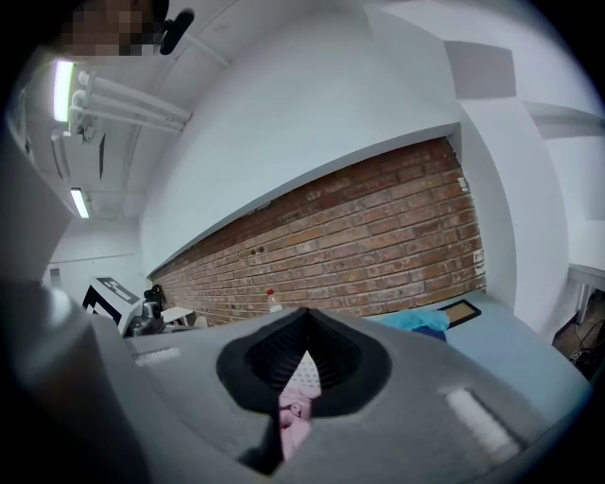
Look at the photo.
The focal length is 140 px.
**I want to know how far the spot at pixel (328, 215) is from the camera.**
639 millimeters.

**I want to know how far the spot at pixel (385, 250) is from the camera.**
545 millimeters.

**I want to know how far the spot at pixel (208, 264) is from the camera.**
1080 millimeters.

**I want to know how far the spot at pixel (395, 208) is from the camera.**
519 millimeters.

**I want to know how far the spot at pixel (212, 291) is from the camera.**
1093 millimeters.

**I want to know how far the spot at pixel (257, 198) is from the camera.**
640 millimeters.

